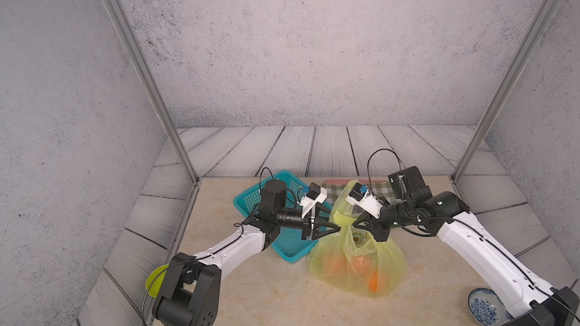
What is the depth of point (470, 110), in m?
1.025
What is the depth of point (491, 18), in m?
0.802
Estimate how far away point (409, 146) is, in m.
1.157
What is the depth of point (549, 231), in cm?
79.2
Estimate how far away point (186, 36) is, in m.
0.836
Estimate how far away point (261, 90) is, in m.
0.972
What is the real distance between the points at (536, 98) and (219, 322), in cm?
116.8
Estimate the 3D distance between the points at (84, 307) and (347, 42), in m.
1.007
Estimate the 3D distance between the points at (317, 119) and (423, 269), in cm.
66.2
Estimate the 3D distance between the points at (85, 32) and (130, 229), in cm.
52.4
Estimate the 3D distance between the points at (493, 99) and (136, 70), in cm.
119.5
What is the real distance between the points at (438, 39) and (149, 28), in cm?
86.5
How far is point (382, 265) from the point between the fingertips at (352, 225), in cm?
14.9
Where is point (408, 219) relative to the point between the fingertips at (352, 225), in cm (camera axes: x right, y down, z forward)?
10.2, -2.8, -14.1
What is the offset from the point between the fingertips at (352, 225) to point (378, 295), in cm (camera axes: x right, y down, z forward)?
9.4, 22.7, 10.3
